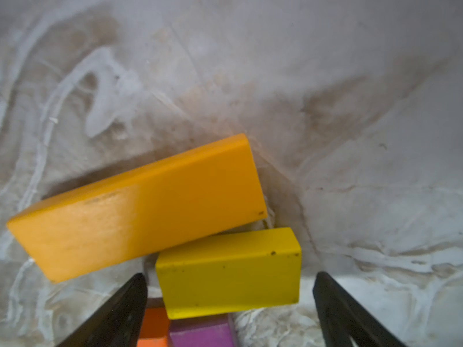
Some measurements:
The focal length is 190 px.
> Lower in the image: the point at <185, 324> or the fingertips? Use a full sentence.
The point at <185, 324> is lower in the image.
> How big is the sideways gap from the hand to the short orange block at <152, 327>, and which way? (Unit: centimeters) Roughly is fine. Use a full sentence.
Taken left-right from the claw, the short orange block at <152, 327> is located 4 cm to the left.
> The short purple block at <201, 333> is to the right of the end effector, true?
No.
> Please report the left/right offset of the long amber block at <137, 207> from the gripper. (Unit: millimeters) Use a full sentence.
Taken left-right from the claw, the long amber block at <137, 207> is located 34 mm to the left.
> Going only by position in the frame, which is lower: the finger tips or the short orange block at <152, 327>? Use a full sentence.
The short orange block at <152, 327> is lower in the frame.
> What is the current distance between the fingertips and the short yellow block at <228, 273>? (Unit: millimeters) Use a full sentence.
Measured at the fingertips, my distance to the short yellow block at <228, 273> is 15 mm.
